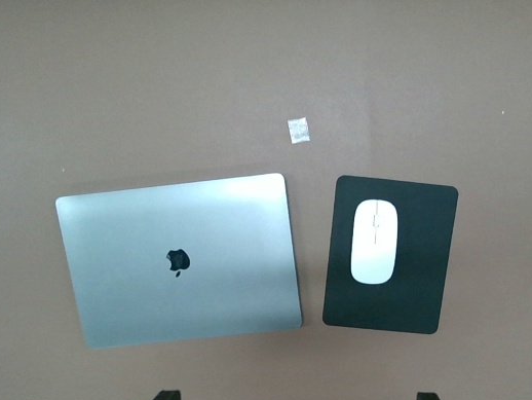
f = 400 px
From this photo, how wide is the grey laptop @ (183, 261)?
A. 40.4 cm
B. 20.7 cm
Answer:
B. 20.7 cm
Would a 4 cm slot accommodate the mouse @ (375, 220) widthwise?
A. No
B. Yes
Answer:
A. No
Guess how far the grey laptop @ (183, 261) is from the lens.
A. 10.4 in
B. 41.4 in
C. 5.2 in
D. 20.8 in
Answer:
D. 20.8 in
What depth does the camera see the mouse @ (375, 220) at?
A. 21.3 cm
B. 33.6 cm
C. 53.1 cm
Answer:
C. 53.1 cm
